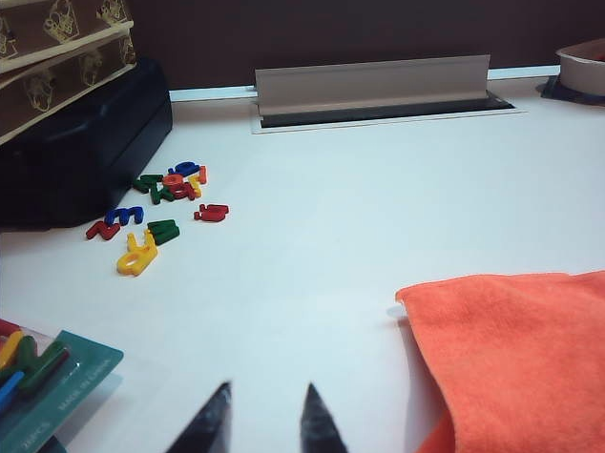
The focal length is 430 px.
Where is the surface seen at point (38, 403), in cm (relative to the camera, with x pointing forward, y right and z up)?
(22.2, -13.4, -9.0)

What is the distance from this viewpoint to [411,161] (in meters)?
0.499

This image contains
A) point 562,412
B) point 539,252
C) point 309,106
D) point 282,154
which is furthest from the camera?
point 309,106

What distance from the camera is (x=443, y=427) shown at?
0.698ft

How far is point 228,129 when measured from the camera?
59.9cm

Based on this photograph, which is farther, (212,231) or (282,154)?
(282,154)

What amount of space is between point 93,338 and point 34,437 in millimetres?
90

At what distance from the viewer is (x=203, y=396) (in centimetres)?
25.5

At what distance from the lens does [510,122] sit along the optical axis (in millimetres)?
586

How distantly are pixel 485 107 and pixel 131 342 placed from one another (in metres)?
0.575

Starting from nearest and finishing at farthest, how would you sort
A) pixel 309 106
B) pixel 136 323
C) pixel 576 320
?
pixel 576 320
pixel 136 323
pixel 309 106

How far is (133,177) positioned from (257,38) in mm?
311

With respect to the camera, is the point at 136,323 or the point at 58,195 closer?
the point at 136,323

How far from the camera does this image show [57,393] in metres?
0.229

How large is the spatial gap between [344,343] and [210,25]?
1.743ft

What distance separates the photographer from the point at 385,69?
658 mm

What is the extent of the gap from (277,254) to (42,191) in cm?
21.1

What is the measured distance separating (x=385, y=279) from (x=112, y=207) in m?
0.272

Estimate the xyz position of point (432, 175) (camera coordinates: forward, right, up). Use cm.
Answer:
(46.8, 14.1, 5.5)

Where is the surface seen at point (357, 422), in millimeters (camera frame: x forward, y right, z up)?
(238, 30, -107)

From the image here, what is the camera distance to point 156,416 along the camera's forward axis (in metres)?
0.246

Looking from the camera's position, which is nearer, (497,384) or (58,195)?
(497,384)

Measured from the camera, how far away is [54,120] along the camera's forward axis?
1.278 feet
